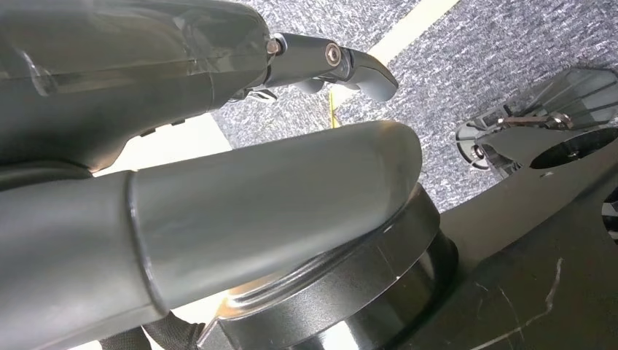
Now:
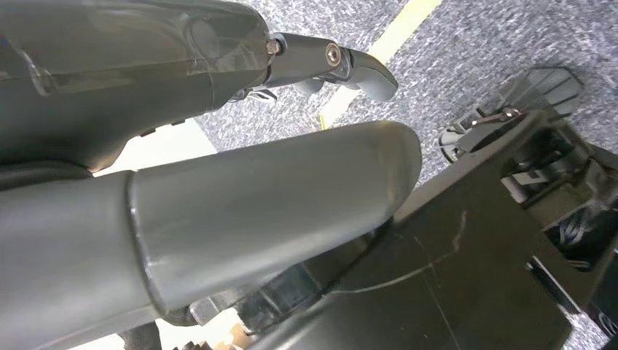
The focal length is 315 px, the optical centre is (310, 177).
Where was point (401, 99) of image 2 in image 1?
[421, 86]
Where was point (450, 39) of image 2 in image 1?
[486, 25]
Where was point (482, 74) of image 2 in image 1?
[514, 68]
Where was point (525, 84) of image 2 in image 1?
[563, 84]
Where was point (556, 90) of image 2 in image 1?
[596, 94]
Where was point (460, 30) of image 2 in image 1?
[498, 17]
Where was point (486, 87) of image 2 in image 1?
[517, 83]
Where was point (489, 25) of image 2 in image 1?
[533, 14]
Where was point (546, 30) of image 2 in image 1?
[598, 26]
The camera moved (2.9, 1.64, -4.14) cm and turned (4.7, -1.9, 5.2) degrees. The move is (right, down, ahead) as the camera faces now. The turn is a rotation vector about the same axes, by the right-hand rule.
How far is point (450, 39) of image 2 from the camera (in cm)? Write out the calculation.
Same point in image 1: (486, 25)
Lens distortion: small
With the camera's turn undone = (486, 25) rotated by (-4.7, 1.9, -5.2) degrees = (480, 38)
Shift in x = 480 - 450 = 30 px
Pixels from centre = 480 - 310 = 170 px
Depth = (focal length * move right - pixels from centre * move ahead) / shift = (315 * 2.9 - 170 * (-4.14)) / 30 = (913.5 - (-703.8)) / 30 = 1617.3 / 30 = 53.9 cm
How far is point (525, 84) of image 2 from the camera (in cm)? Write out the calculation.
Same point in image 1: (563, 84)
Lens distortion: small
With the camera's turn undone = (563, 84) rotated by (-4.7, 1.9, -5.2) degrees = (566, 86)
Shift in x = 566 - 525 = 41 px
Pixels from centre = 566 - 310 = 256 px
Depth = (focal length * move right - pixels from centre * move ahead) / shift = (315 * 2.9 - 256 * (-4.14)) / 41 = (913.5 - (-1059.84)) / 41 = 1973.34 / 41 = 48.1 cm
